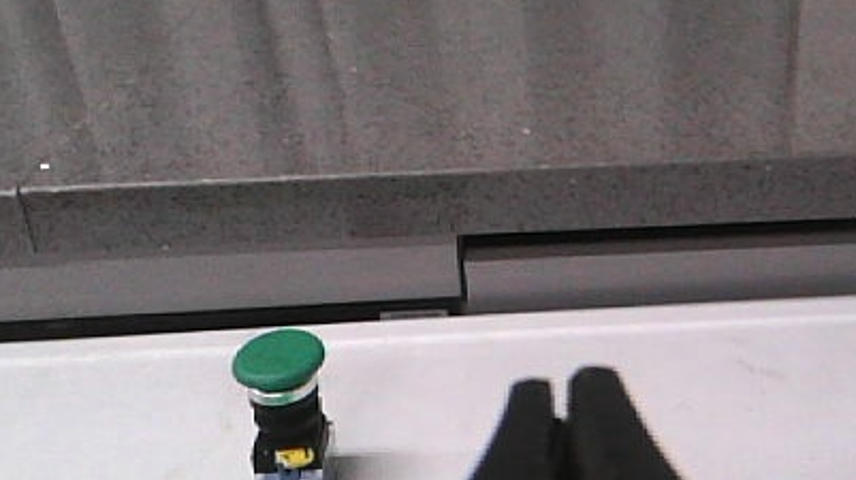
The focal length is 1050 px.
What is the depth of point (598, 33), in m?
0.759
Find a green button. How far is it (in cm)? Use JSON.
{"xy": [284, 359], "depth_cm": 44.7}
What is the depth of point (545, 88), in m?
0.663
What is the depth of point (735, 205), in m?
0.574
